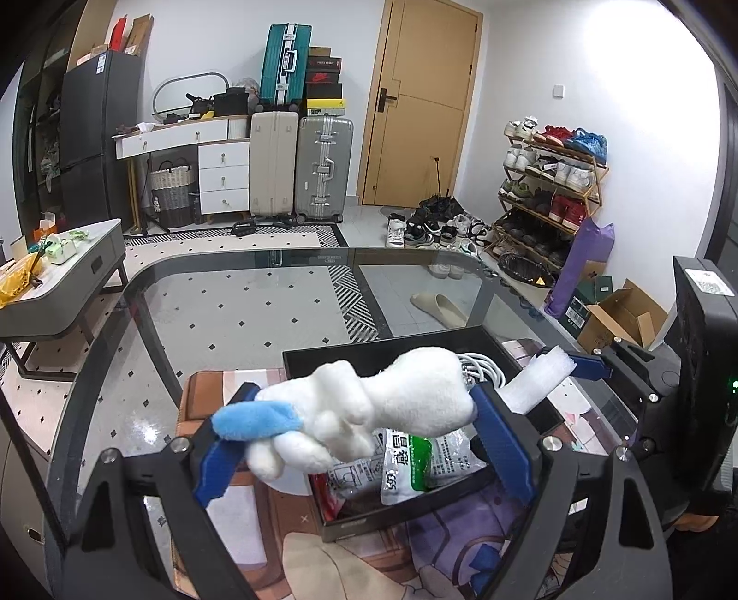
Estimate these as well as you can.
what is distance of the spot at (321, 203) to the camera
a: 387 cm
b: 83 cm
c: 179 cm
c
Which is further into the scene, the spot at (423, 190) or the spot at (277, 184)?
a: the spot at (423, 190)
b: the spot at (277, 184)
a
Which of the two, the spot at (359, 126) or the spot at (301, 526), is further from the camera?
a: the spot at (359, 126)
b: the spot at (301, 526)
a
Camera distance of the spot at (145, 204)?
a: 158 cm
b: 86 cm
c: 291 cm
a
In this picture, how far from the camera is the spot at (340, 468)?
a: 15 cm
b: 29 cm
a
